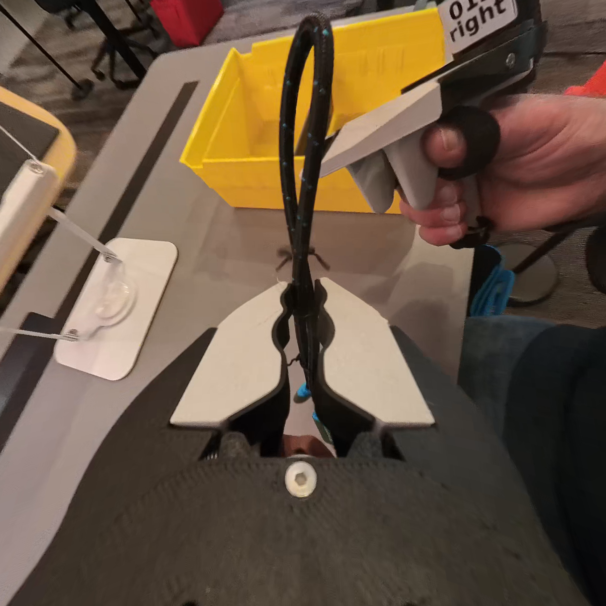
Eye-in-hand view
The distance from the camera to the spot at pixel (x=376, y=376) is 7.4 cm.
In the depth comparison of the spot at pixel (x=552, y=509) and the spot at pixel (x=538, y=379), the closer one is the spot at pixel (x=552, y=509).
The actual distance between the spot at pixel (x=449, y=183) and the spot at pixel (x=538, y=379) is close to 23.4 cm.
